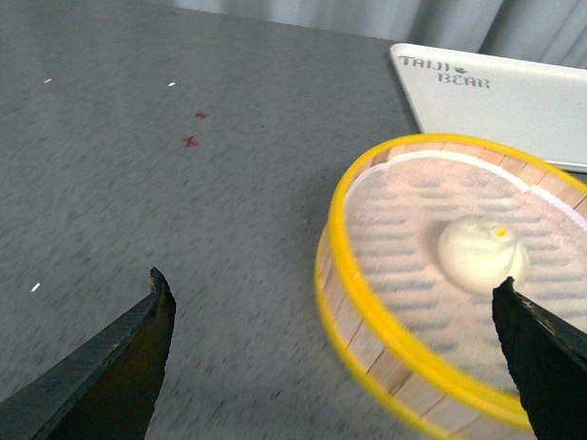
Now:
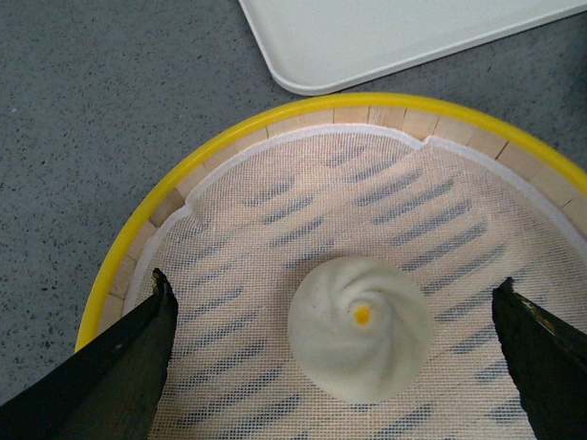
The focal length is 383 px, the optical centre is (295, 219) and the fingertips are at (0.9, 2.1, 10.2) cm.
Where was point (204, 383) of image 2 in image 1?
[377, 258]
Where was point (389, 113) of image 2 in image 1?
[515, 163]
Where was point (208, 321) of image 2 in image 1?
[382, 229]
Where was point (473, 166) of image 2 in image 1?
[557, 212]
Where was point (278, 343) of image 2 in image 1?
[425, 254]
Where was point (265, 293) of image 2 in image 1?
[419, 228]
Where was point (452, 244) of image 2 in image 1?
[536, 248]
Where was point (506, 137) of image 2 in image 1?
[585, 193]
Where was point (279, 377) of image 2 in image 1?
[424, 270]
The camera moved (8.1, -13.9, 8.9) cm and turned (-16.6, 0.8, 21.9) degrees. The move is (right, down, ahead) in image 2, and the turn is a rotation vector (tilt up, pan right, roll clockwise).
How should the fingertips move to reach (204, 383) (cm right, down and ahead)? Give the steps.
Same point in image 1: (377, 258)
Lens distortion: small
Without the rotation = (377, 258) rotated by (16.6, -0.8, -21.9) degrees = (361, 115)
Shift in y = 115 - 383 = -268 px
Pixels from centre = 115 - 219 = -104 px
Depth = (focal length * move down - pixels from centre * move ahead) / shift = (383 * (-13.9) - (-104) * 8.9) / (-268) = (-5323.7 - (-925.6)) / (-268) = -4398.1 / (-268) = 16.4 cm
Right of the camera = (x - centre x) * depth / focal length = (204 - 295) * 16.4 / 383 = -3.9 cm
Down from the camera = (y - centre y) * depth / focal length = (383 - 219) * 16.4 / 383 = 7.0 cm
From the fingertips = (right, down, depth) - fingertips = (-3.9, 7.0, 16.4) - (0.9, 2.1, 10.2) = (-4.8, 4.9, 6.2) cm
Between the fingers? no
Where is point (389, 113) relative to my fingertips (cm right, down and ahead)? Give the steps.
Same point in image 1: (515, 163)
Lens distortion: small
Without the rotation = (515, 163) rotated by (16.6, -0.8, -21.9) degrees = (471, -46)
Shift in y = -46 - 113 = -159 px
Pixels from centre = -46 - 219 = -265 px
Depth = (focal length * move down - pixels from centre * move ahead) / shift = (383 * (-13.9) - (-265) * 8.9) / (-159) = (-5323.7 - (-2358.5)) / (-159) = -2965.2 / (-159) = 18.6 cm
Right of the camera = (x - centre x) * depth / focal length = (389 - 295) * 18.6 / 383 = 4.6 cm
Down from the camera = (y - centre y) * depth / focal length = (113 - 219) * 18.6 / 383 = -5.1 cm
From the fingertips = (right, down, depth) - fingertips = (4.6, -5.1, 18.6) - (0.9, 2.1, 10.2) = (3.7, -7.2, 8.4) cm
Between the fingers? no
